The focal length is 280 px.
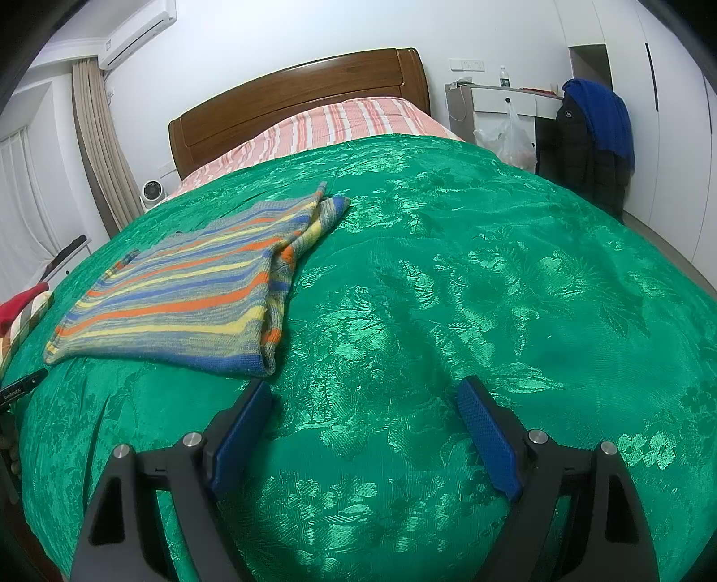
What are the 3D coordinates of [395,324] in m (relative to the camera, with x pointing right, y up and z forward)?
(0.017, -0.009, 0.133)

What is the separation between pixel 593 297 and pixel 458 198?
6.69 inches

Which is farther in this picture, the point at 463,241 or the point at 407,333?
the point at 463,241

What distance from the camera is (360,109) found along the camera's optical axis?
1204 millimetres

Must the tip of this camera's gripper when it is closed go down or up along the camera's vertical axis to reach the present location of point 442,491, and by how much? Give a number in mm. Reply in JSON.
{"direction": "down", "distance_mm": 24}

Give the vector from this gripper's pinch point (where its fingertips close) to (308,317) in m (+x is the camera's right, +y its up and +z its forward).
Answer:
(-0.030, 0.030, 0.022)

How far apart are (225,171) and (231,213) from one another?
119.9 centimetres

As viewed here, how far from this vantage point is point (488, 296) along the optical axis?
135mm

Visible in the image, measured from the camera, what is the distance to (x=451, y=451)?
0.273ft

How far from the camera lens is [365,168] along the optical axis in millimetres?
392

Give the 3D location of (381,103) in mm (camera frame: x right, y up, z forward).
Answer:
(112, 1102, 1206)

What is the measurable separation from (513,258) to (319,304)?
0.397 feet

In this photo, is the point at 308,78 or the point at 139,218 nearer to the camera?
the point at 139,218

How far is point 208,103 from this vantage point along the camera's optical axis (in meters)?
1.327

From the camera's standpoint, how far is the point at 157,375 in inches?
5.38

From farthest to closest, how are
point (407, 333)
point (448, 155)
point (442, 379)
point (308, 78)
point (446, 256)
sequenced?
point (308, 78)
point (448, 155)
point (446, 256)
point (407, 333)
point (442, 379)

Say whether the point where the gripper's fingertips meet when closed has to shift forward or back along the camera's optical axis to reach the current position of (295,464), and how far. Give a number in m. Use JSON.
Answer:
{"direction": "back", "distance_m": 0.041}

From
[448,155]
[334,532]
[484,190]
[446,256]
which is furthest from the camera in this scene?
[448,155]

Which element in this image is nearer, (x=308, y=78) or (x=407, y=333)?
(x=407, y=333)

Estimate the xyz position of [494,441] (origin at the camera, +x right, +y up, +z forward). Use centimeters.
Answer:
(4.0, -4.1, 6.9)

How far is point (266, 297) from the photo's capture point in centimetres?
15.6

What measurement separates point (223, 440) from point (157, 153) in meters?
2.581

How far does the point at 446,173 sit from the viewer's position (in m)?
0.308

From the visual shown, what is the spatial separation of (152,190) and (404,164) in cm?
231.0

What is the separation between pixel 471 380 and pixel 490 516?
51 millimetres

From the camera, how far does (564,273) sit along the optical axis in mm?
129

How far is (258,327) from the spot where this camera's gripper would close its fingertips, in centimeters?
5.9
